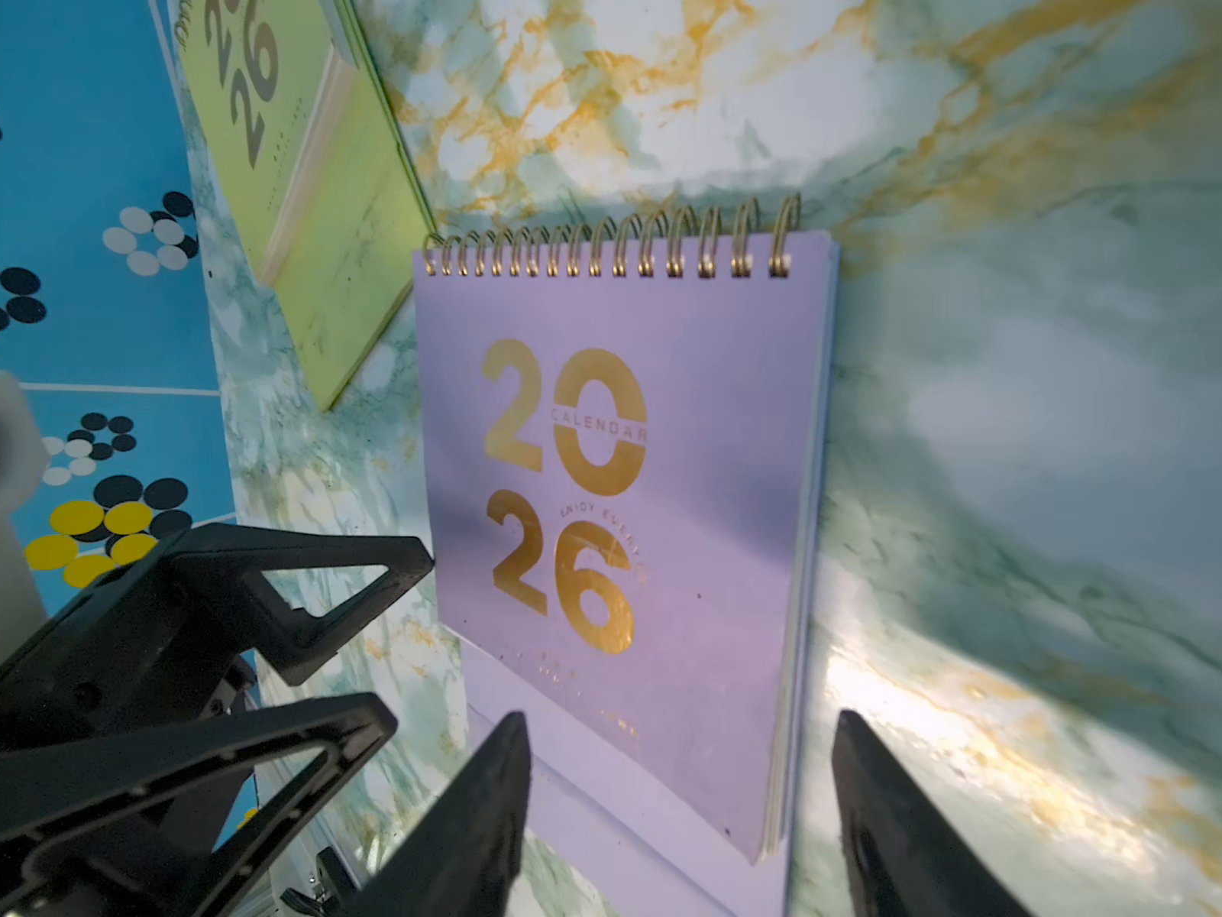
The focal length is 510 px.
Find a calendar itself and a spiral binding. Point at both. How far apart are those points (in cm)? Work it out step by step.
Calendar itself: at (625, 351), depth ≈ 12.9 cm
Spiral binding: at (651, 227), depth ≈ 12.6 cm
Offset in the image plane ≈ 2.9 cm
Depth offset = 12.9 - 12.6 = 0.3 cm
Distance = √(offset in the image plane² + depth offset²) = √(2.9² + 0.3²) = 2.9 cm
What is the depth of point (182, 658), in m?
0.180
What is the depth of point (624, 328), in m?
0.129
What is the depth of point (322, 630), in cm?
20.2
